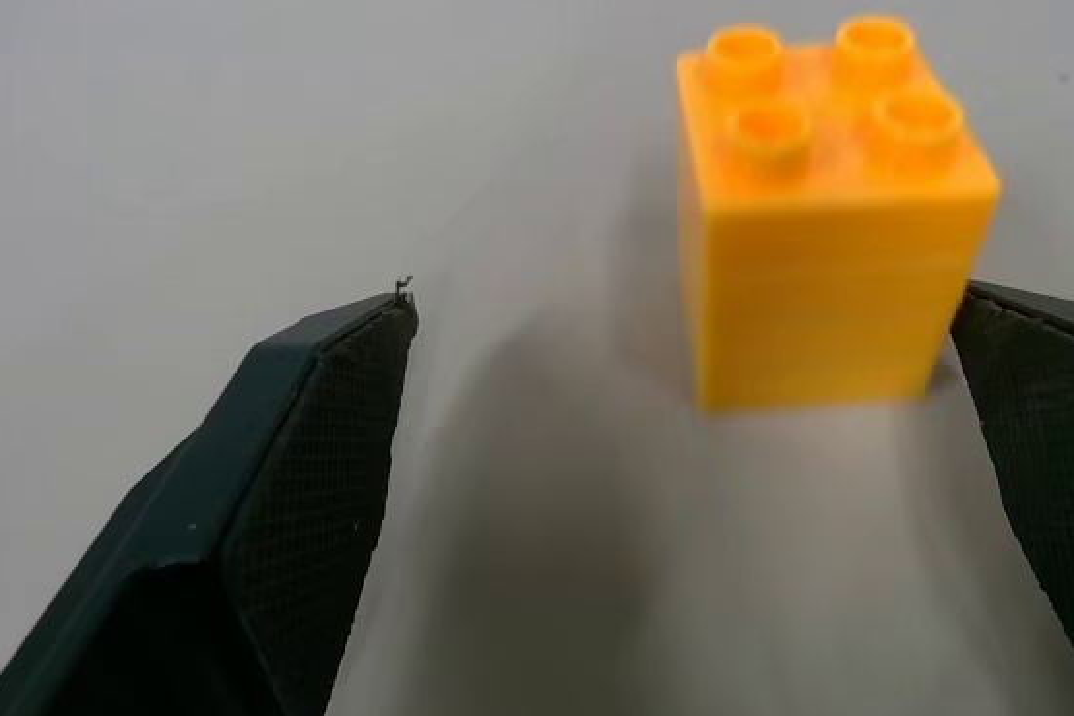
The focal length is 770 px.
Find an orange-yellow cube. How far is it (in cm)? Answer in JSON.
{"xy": [840, 185], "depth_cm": 8.3}
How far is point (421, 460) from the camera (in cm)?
10.3
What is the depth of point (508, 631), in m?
0.09
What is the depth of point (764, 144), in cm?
8.2
